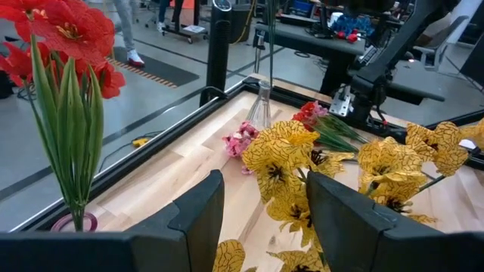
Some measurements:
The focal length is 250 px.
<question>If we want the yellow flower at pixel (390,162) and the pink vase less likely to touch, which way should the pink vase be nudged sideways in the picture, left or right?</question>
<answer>left</answer>
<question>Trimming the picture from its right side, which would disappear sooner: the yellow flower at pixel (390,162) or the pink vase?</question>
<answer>the yellow flower</answer>
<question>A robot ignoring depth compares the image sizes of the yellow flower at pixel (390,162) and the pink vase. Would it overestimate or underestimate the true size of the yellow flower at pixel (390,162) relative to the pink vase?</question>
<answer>overestimate</answer>
